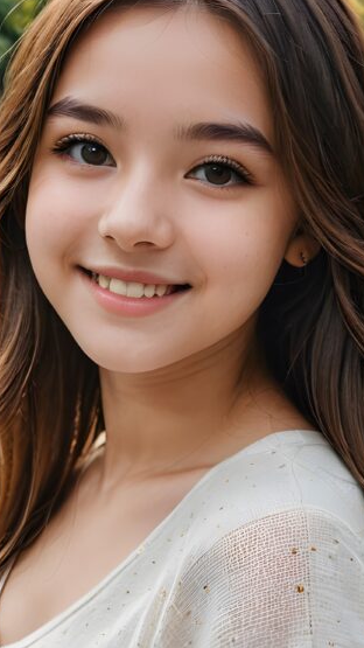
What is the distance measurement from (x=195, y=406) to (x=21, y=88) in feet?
1.18

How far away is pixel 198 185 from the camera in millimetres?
994

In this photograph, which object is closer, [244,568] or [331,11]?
[244,568]

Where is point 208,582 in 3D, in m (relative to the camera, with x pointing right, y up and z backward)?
(0.02, -0.20, -0.91)

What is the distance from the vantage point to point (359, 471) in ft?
3.55

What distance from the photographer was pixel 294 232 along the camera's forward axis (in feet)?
3.64

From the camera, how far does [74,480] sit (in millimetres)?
1408

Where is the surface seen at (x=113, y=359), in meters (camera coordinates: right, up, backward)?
(-0.06, -0.03, -1.04)

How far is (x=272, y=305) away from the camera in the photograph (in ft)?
4.14

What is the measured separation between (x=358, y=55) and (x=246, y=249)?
0.79ft

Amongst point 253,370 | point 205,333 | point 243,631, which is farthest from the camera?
point 253,370

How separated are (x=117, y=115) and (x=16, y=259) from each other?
42 cm

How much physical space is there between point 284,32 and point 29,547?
65 cm

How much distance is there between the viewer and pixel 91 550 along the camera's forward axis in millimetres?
1162

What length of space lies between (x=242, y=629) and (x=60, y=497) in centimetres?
56

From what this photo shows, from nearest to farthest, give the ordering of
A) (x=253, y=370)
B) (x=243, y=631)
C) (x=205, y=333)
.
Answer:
(x=243, y=631), (x=205, y=333), (x=253, y=370)

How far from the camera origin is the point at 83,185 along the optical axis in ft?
3.44

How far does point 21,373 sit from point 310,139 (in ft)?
1.76

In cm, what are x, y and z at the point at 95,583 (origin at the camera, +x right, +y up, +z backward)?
(-8, -25, -110)

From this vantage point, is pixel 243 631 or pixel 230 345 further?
pixel 230 345

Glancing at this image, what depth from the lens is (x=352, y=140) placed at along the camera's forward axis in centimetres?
109

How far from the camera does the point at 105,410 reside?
51.6 inches

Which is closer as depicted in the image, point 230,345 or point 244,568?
point 244,568
